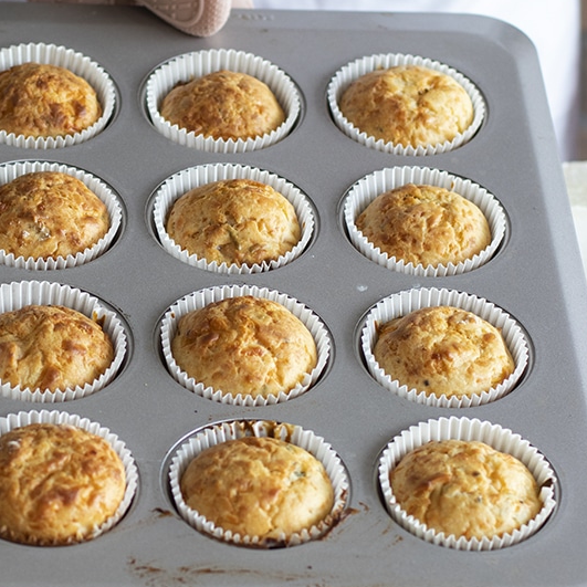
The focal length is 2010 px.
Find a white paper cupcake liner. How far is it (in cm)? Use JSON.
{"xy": [258, 431], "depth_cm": 76.3}
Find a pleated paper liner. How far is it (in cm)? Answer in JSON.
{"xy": [44, 419], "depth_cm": 76.4}
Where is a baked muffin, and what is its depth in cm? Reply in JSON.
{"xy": [48, 483], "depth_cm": 72.8}
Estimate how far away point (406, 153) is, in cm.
86.8
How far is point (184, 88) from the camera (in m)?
0.896
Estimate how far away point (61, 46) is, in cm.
90.2
